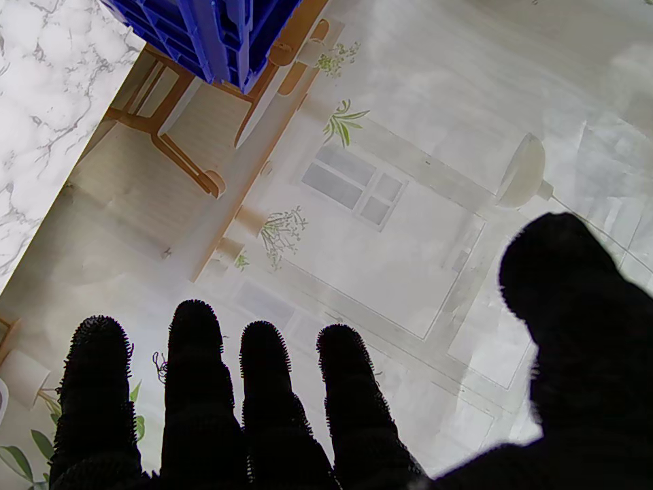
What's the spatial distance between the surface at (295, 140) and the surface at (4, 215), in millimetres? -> Around 407 millimetres.
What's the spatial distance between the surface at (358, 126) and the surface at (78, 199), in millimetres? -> Around 456 millimetres.
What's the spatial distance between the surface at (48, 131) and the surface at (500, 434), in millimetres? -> Around 740 millimetres.
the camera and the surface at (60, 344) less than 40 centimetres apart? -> No.
